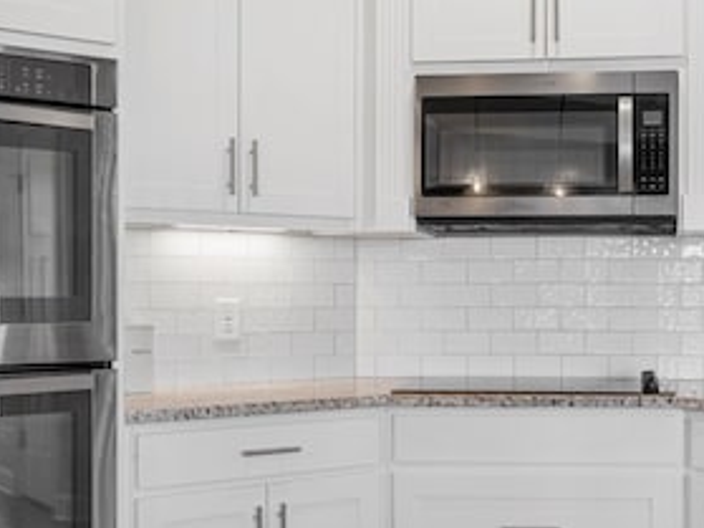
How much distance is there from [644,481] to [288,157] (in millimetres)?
1341

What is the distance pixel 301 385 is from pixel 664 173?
1260 mm

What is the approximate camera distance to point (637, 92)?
131 inches

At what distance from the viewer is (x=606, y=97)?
333 centimetres

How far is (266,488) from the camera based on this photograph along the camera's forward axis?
3077mm

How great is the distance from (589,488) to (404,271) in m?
1.04

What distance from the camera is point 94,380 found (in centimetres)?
270

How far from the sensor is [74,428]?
2682mm

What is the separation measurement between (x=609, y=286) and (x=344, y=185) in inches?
35.1

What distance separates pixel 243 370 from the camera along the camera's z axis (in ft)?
12.2

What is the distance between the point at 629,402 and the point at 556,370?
0.65 m

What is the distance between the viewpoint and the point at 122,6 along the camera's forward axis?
2787mm

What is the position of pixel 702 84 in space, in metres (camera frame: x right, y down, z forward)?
(0.99, -0.51, 3.30)

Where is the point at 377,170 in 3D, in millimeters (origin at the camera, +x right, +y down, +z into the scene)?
(77, -273, 3516)

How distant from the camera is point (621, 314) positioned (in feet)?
12.1

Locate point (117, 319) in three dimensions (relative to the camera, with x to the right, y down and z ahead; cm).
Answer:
(-51, 12, 273)

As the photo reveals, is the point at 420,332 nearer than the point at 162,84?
No

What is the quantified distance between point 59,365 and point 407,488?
41.1 inches

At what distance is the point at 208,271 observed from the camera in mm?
3642
